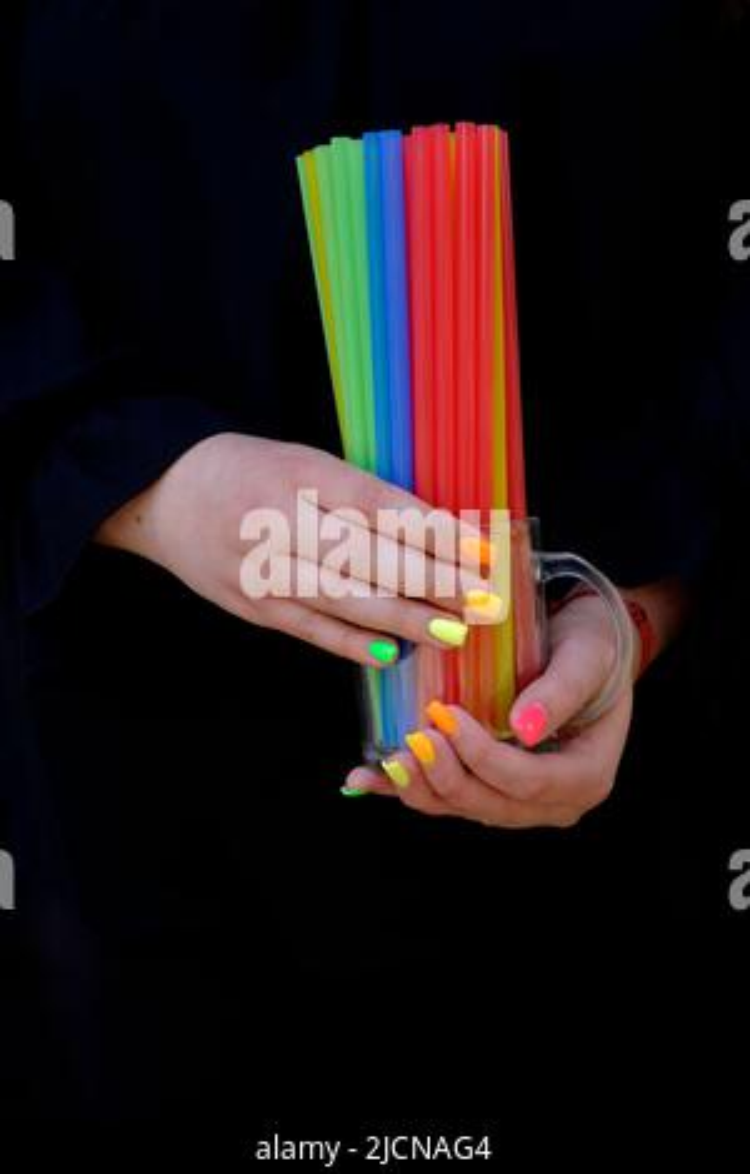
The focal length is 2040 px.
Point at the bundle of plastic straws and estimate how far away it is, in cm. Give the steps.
Position in the image: (428, 353)
Edge pixels: (398, 133), (488, 723)
Apparent size = √((488 − 398)² + (723 − 133)²) = 597 px
Physical size ≈ 22.7 cm
Distance from the camera = focal length × physical size / apparent size = 2040 × 22.7 / 597 = 77.6 cm
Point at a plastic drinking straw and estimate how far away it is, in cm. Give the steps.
Position in the image: (398, 385)
Edge pixels: (393, 131), (403, 735)
Apparent size = √((403 − 393)² + (735 − 131)²) = 604 px
Physical size ≈ 22.9 cm
Distance from the camera = focal length × physical size / apparent size = 2040 × 22.9 / 604 = 77.3 cm
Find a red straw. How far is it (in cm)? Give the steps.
Position in the image: (483, 398)
Edge pixels: (483, 723), (488, 128)
Apparent size = √((488 − 483)² + (723 − 128)²) = 595 px
Physical size ≈ 23.3 cm
Distance from the camera = focal length × physical size / apparent size = 2040 × 23.3 / 595 = 79.9 cm
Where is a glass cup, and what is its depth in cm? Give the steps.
Position in the image: (493, 645)
Edge pixels: (366, 738), (601, 573)
Apparent size = √((601 − 366)² + (738 − 573)²) = 287 px
Physical size ≈ 11.3 cm
Distance from the camera = focal length × physical size / apparent size = 2040 × 11.3 / 287 = 80.3 cm
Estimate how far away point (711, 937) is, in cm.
103.8
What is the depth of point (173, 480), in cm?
82.4
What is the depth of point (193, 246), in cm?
90.2
